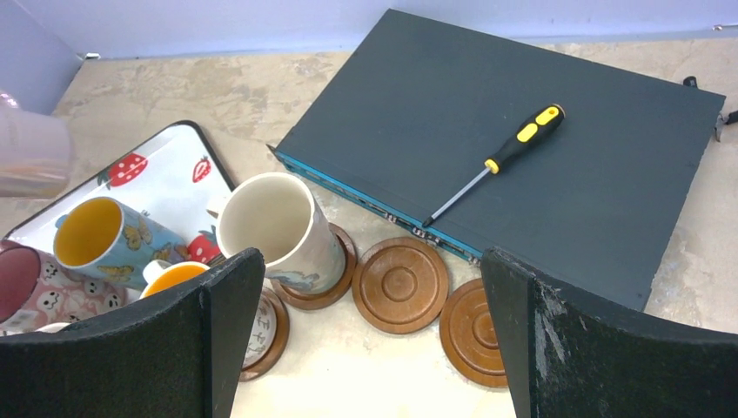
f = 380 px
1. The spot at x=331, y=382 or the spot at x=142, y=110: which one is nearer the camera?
Measured from the camera, the closer of the spot at x=331, y=382 and the spot at x=142, y=110 is the spot at x=331, y=382.
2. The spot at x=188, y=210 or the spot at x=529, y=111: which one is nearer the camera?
Measured from the camera, the closer of the spot at x=188, y=210 and the spot at x=529, y=111 is the spot at x=529, y=111.
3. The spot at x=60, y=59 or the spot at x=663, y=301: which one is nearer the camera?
Measured from the camera, the closer of the spot at x=60, y=59 and the spot at x=663, y=301 is the spot at x=663, y=301.
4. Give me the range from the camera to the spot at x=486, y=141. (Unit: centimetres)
The distance between the lens and the spot at x=486, y=141 is 44.0 cm.
